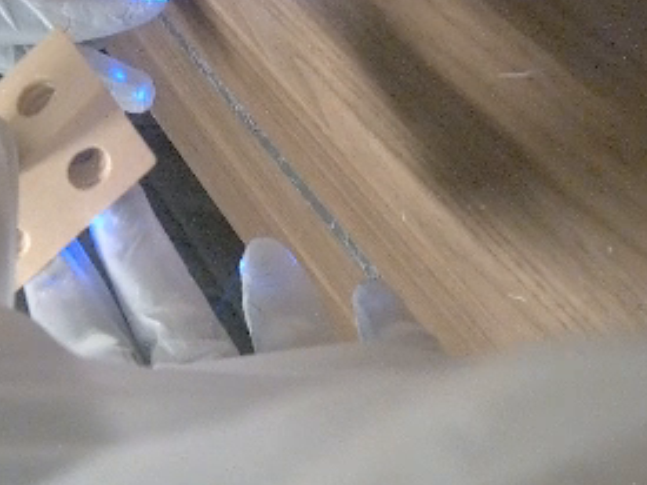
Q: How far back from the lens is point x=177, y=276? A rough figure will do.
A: 14 centimeters
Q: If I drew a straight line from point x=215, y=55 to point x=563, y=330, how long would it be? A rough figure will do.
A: 28 centimeters
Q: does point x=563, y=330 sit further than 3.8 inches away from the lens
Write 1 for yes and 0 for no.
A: 1
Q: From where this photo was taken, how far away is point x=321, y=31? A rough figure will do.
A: 25 centimeters
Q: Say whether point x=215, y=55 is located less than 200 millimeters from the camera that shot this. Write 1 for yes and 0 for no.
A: 0
